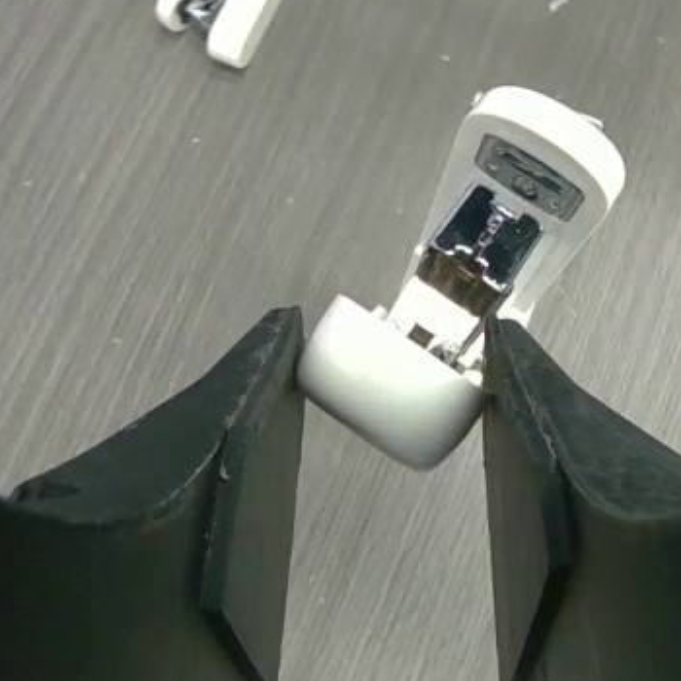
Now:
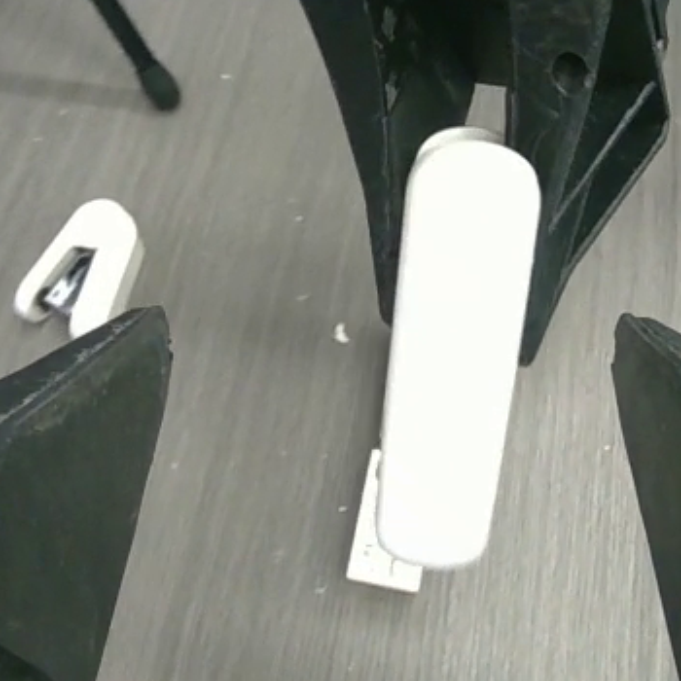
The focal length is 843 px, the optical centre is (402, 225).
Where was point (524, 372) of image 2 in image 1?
[659, 184]
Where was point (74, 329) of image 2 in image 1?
[212, 45]
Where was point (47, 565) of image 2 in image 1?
on the gripper
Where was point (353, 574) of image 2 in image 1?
hidden
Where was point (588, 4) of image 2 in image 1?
moved
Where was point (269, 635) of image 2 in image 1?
hidden
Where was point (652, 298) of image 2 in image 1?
out of view
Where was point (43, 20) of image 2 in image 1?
out of view
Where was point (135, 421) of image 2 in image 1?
on the gripper
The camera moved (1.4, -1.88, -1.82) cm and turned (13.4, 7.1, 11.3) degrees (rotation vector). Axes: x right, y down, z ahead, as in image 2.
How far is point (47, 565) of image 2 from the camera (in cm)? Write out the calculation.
Same point in image 1: it moves with the camera, so can't triangulate
Estimated depth ≈ 9.8 cm
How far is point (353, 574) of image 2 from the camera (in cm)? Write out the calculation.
Same point in image 1: hidden, so can't triangulate
Estimated depth ≈ 34.7 cm
